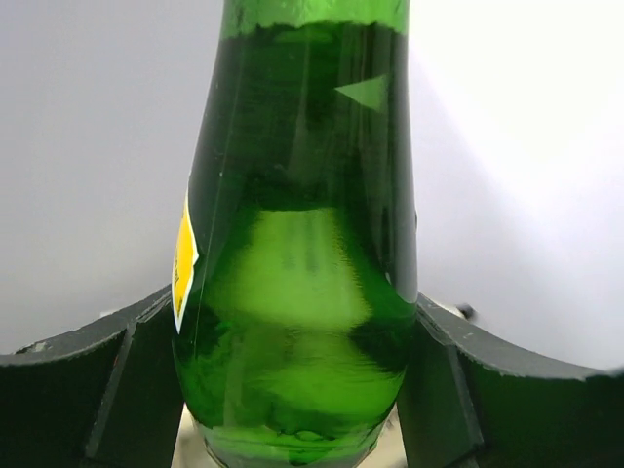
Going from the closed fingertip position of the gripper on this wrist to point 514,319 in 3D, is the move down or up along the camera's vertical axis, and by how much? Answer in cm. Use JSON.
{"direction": "down", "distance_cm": 11.1}

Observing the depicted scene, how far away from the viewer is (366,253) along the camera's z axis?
3.13 inches

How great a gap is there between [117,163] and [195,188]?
0.519 m

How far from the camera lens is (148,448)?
0.094 m

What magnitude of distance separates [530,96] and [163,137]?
490 mm

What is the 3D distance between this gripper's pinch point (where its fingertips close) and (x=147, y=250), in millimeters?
513

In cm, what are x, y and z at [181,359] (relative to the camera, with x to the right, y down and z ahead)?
(-3.2, 3.1, 9.6)

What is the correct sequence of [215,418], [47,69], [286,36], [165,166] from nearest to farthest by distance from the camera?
[286,36] → [215,418] → [47,69] → [165,166]

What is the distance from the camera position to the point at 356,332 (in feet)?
0.274

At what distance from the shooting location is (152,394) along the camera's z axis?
0.315 ft

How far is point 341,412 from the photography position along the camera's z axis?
0.090 meters

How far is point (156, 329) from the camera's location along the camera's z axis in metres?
0.098

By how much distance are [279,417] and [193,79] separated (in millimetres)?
508

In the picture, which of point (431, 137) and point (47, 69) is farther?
point (431, 137)

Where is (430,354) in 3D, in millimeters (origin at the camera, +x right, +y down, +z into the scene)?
(28, 27, 88)

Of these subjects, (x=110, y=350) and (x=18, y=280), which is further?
(x=18, y=280)

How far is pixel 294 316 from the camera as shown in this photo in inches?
3.13

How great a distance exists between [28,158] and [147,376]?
535 millimetres

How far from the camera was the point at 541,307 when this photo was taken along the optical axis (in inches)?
21.70

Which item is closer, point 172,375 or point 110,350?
point 110,350

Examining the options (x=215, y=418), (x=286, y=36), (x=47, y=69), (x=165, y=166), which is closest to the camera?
(x=286, y=36)

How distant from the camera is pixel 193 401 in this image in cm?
9.7

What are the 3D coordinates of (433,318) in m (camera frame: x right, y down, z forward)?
(0.032, 0.021, 0.098)

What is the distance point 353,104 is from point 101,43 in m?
0.515

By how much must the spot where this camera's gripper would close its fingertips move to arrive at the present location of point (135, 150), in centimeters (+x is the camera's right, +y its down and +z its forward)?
(-23.8, -13.7, 37.7)

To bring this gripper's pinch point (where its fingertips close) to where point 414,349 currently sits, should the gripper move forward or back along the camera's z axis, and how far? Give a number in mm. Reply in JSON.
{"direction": "back", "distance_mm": 49}
